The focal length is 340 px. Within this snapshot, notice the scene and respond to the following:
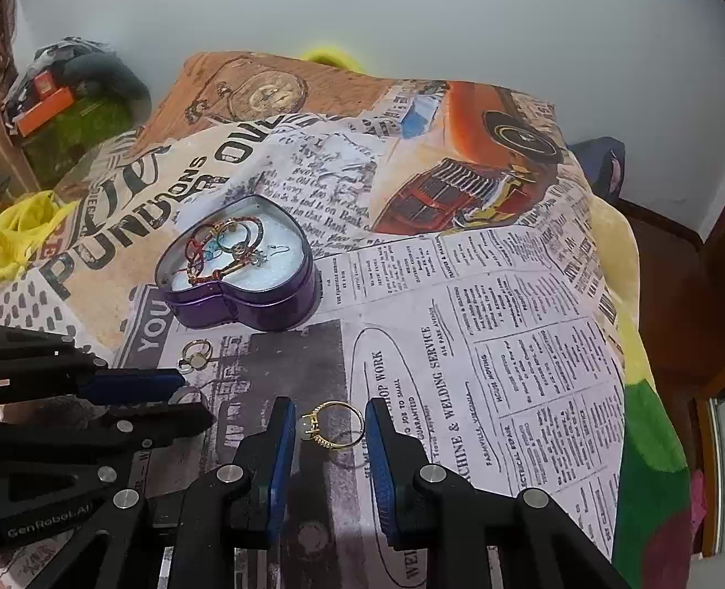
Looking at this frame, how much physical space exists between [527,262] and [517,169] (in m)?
0.246

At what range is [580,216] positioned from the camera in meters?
0.307

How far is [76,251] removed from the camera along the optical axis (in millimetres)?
189

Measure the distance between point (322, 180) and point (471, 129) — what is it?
35.0 centimetres

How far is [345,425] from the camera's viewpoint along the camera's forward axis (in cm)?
14.8

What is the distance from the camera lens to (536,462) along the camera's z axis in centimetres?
13.1

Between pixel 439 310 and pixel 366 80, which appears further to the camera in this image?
pixel 366 80

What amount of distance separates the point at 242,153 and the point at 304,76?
15.30 inches

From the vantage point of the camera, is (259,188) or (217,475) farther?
(259,188)

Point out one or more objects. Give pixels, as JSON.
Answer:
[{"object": "silver ring", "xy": [180, 395]}]

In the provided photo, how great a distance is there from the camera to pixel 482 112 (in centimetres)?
51.3

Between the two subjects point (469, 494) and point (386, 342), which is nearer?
point (469, 494)

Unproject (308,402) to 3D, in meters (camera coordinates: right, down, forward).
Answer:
(-0.026, 0.052, 0.158)

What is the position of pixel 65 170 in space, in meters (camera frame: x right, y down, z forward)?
(-1.341, -0.630, 1.059)

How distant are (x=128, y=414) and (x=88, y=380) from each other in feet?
0.103

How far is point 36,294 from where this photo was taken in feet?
0.534

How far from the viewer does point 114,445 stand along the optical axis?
90 mm

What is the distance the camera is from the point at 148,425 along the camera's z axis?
0.113 m
